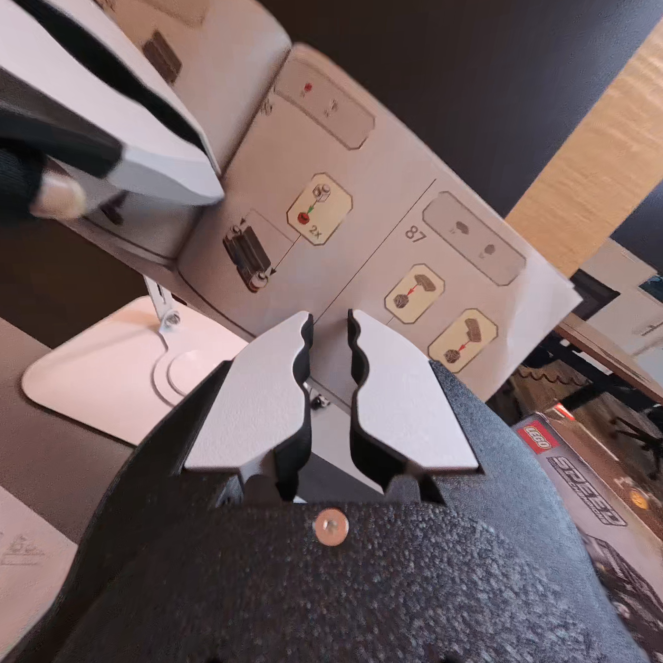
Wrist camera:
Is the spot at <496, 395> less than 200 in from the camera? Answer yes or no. Yes
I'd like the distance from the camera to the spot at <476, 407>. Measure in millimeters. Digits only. 78
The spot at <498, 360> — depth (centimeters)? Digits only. 14.4
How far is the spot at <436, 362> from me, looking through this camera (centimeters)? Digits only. 9.4
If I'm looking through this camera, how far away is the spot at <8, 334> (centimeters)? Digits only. 24.1
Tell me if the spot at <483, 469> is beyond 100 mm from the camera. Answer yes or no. No
